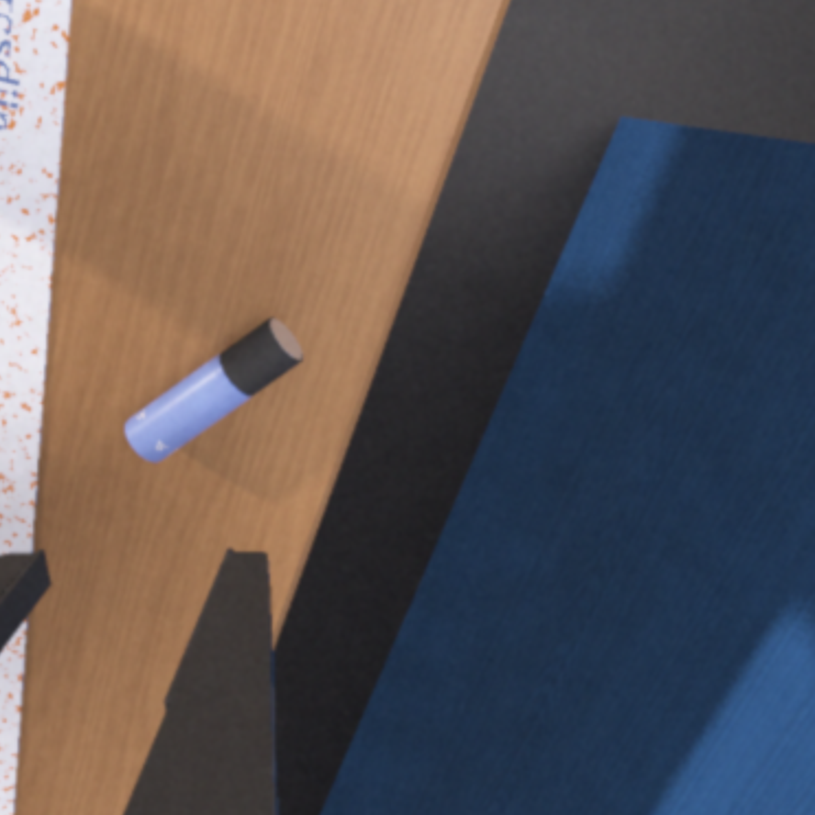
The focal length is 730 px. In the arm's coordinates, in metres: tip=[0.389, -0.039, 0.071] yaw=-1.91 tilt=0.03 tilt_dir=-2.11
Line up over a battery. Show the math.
Battery: pixel (214, 389)
Where the gripper would land: (231, 393)
Error right in the image ≈ -0.003 m
Error up in the image ≈ 0.001 m
Image right, in the arm's axes = (cos(yaw), sin(yaw)) = (cos(-1.91), sin(-1.91)) = (-0.333, -0.943)
Image up, in the arm's axes = (-sin(yaw), cos(yaw)) = (0.943, -0.333)
Move = error right × image right + error up × image up = -0.003 × (-0.333, -0.943) + 0.001 × (0.943, -0.333) = (0.002, 0.002) m
Target = tip + move = (0.389, -0.039) + (0.002, 0.002) = (0.391, -0.037) m
Length of the move = √(0.002² + 0.002²) = 0.003 m
Lined up to begin with (within 0.02 m)? 0.003 < 0.02, so yes
